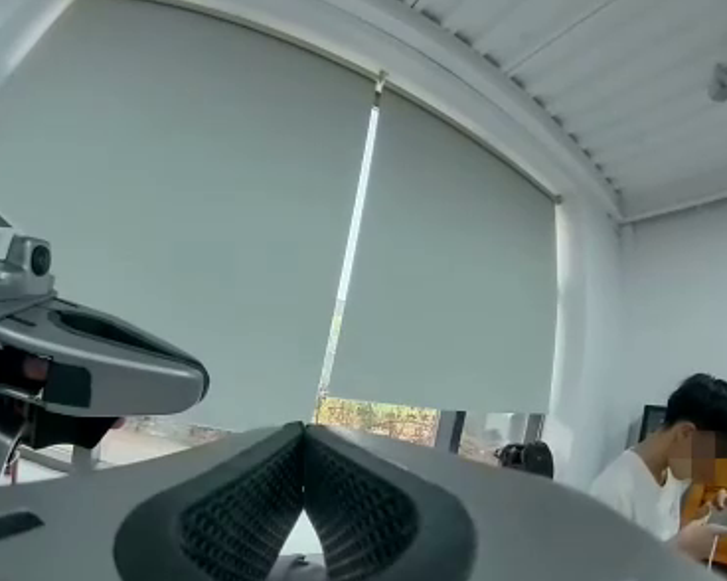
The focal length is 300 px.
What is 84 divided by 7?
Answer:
84 divided by 7 is 12.
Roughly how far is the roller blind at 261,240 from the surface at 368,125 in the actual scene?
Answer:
0.95 metres
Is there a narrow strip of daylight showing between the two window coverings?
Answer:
Yes, a thin bright gap runs between them.
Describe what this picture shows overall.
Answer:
The view looks up past grey gripper jaws with dark textured pads toward large pale blinds covering a window. Another grey device with a small camera is on the left, and a dark-haired person in a white top is at the lower right. The walls are white and the pale ceiling is ridged.
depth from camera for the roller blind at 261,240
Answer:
1.22 metres
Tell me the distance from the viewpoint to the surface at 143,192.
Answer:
0.97 metres
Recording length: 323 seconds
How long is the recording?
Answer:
323 seconds
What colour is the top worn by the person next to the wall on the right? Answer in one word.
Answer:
White
